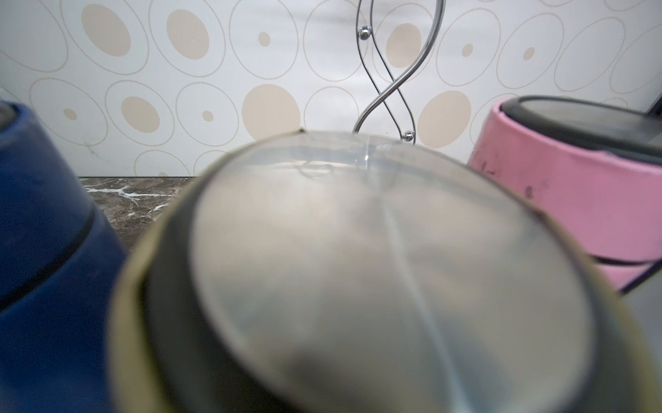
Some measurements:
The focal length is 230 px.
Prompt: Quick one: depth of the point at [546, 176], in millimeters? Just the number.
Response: 66

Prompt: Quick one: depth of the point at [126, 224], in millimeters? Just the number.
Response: 335

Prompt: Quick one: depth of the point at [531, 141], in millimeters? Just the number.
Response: 68

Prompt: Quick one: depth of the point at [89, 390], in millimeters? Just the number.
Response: 72

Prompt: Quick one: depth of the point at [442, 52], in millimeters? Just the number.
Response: 386

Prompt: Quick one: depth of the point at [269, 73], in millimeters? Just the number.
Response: 383

